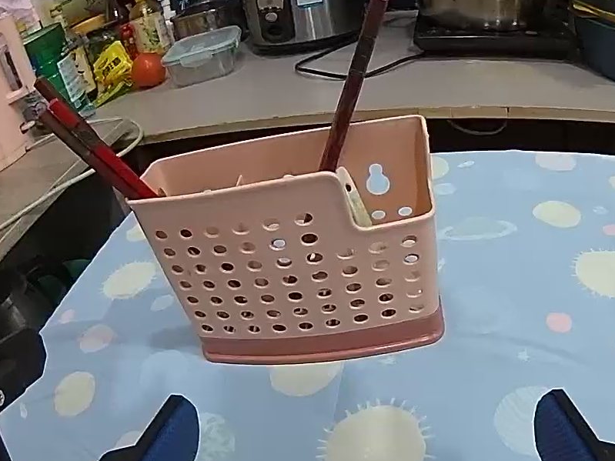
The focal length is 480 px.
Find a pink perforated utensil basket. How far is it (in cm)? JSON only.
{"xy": [264, 255], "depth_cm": 28.2}
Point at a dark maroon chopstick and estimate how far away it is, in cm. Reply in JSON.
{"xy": [371, 26], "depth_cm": 19.9}
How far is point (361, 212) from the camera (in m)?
0.324
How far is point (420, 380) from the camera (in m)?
0.314
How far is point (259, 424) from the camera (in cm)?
30.5
